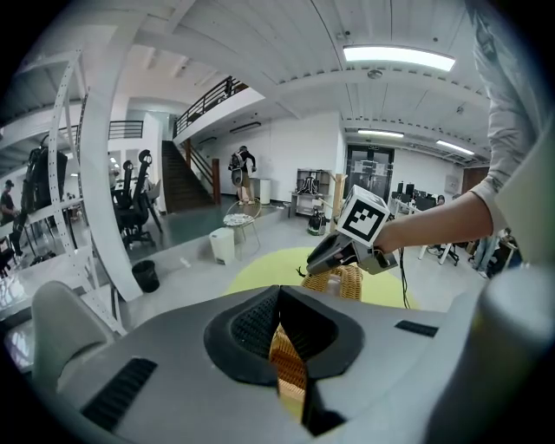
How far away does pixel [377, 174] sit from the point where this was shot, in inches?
about 163 inches

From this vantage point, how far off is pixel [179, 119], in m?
about 4.02 meters

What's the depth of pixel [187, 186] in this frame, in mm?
about 3294 millimeters

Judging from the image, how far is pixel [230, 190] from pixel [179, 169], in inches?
about 78 inches

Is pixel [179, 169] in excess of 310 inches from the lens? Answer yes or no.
no

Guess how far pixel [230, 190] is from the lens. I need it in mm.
about 4898 millimeters

